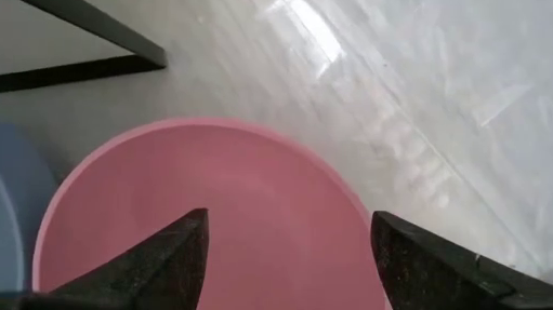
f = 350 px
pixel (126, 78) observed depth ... 8.3 in
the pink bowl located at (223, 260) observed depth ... 8.3 in
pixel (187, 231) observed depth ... 3.4 in
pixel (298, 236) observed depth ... 7.9 in
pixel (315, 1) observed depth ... 7.9 in
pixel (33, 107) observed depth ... 8.5 in
